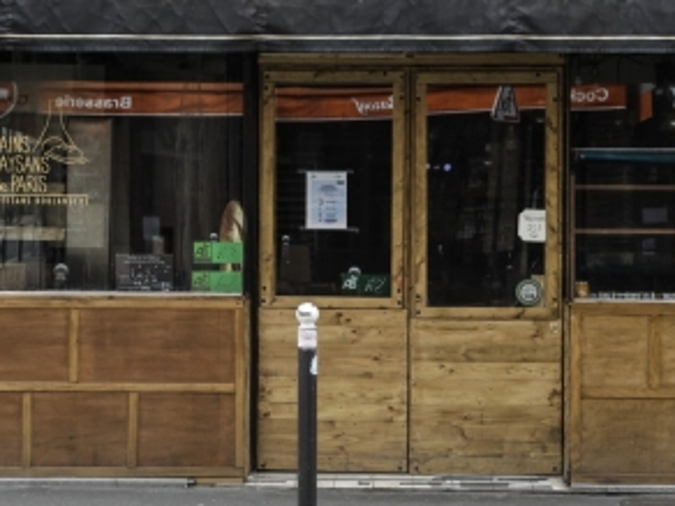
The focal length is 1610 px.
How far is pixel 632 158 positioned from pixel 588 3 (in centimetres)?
147

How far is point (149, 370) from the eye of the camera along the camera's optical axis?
10476mm

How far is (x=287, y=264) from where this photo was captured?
10657 mm

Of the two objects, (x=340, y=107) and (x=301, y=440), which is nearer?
(x=301, y=440)

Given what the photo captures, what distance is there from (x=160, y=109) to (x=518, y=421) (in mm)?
3122

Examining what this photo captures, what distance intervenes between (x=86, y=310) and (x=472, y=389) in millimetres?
2568

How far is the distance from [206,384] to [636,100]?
3353 millimetres

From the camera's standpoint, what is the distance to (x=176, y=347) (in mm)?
10470

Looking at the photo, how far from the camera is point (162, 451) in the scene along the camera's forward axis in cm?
1050

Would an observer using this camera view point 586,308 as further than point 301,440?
Yes

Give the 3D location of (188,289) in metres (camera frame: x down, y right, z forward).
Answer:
(0.24, -0.98, 10.58)

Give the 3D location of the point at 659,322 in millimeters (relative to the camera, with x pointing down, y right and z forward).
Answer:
(448, 2083, 10312)

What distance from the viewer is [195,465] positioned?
10506 millimetres

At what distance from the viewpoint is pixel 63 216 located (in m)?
10.6

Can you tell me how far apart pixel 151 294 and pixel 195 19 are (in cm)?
199

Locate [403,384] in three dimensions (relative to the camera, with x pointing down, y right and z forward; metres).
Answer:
(0.86, 0.43, 10.53)

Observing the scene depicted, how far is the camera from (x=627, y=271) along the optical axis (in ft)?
34.3

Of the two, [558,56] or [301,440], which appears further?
[558,56]

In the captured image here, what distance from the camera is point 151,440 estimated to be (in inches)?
413

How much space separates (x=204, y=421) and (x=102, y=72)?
2.38 metres

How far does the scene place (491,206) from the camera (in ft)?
34.6
